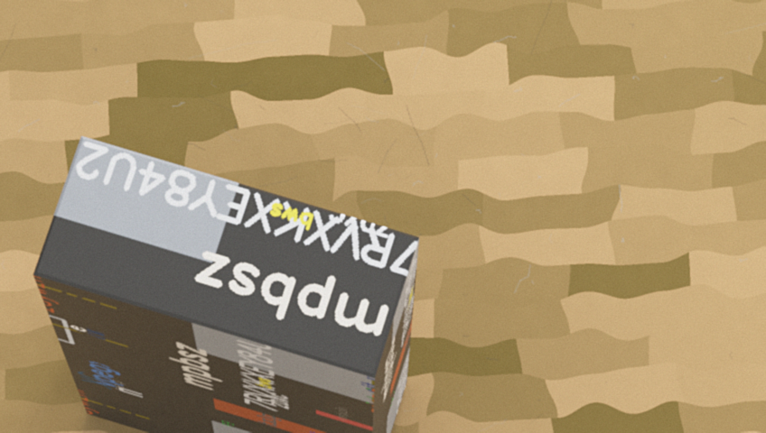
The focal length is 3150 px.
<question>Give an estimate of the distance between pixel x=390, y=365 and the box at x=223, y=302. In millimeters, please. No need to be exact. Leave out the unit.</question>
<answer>69</answer>
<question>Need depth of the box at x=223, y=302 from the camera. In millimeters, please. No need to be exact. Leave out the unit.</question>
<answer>776</answer>
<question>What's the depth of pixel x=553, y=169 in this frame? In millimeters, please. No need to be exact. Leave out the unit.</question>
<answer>963</answer>
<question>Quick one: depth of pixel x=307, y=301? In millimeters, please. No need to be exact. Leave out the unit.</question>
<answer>776</answer>
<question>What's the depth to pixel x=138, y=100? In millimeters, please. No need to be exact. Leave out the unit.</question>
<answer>967</answer>
